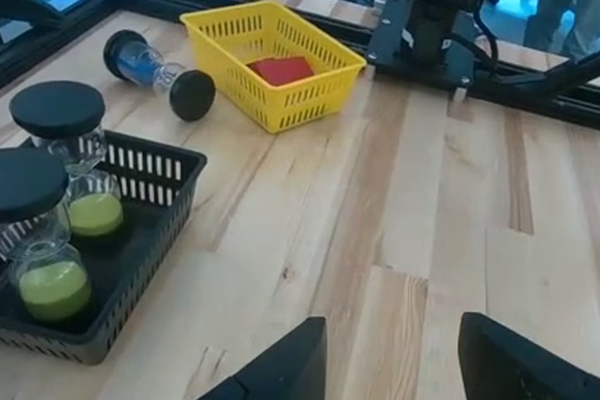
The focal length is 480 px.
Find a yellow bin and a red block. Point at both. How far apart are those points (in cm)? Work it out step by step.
Yellow bin: at (322, 90), depth: about 43.8 cm
Red block: at (282, 71), depth: about 46.8 cm
Difference in the image plane: about 5.1 cm
Depth difference = 46.8 - 43.8 = 3.0 cm
Distance = sqrt(difference in the image plane^2 + depth difference^2) = sqrt(5.1^2 + 3.0^2) = 5.9 cm
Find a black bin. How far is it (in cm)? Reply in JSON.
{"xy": [154, 239], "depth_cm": 29.2}
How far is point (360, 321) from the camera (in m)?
0.32
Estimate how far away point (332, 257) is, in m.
0.35
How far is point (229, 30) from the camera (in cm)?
49.5
